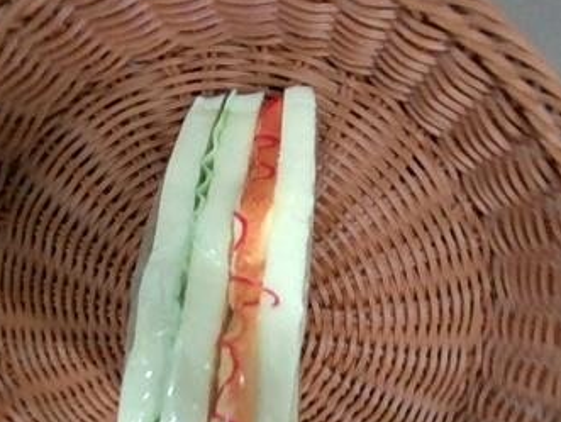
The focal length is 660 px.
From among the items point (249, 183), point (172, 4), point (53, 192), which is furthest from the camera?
point (53, 192)

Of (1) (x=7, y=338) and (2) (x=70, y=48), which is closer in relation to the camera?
(2) (x=70, y=48)

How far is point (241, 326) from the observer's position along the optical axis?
0.188 meters

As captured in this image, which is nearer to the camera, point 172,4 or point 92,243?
point 172,4

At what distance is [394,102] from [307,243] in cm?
8.2

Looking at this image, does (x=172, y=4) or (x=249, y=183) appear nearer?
(x=249, y=183)

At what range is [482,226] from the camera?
0.268 m

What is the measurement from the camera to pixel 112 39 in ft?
0.816

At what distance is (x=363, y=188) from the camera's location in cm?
26.6

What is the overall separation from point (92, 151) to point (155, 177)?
0.090 feet

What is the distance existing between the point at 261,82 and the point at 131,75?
0.052m

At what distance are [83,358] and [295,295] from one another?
13.2 cm

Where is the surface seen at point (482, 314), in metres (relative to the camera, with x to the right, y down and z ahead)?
(0.084, 0.043, 0.275)

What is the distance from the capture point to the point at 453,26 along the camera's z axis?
218mm

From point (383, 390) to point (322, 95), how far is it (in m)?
0.126

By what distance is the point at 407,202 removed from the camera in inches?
10.50

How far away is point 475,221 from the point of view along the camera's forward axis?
0.878 ft

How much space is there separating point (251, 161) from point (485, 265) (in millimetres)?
111

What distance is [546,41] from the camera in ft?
0.891

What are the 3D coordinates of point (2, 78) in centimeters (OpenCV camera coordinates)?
(-10.1, -4.8, 24.1)

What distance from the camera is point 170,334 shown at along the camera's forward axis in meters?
0.187

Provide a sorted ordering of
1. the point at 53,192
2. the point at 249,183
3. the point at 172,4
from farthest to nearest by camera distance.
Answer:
the point at 53,192 → the point at 172,4 → the point at 249,183

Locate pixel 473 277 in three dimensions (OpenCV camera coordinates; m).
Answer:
(0.079, 0.027, 0.272)
